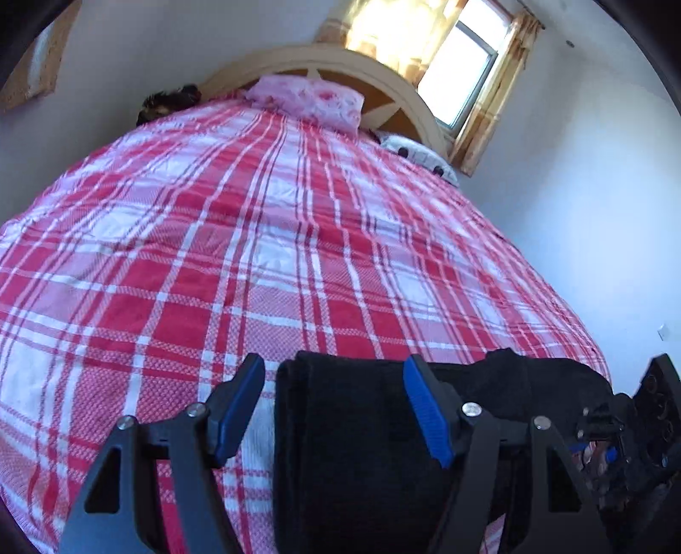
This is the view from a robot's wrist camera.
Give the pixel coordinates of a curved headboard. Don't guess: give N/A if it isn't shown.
(383, 77)

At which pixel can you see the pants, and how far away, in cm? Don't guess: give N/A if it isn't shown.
(358, 439), 12.4cm

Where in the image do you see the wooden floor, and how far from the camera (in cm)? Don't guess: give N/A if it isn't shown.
N/A

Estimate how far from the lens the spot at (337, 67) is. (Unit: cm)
117.5

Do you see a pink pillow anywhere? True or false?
True

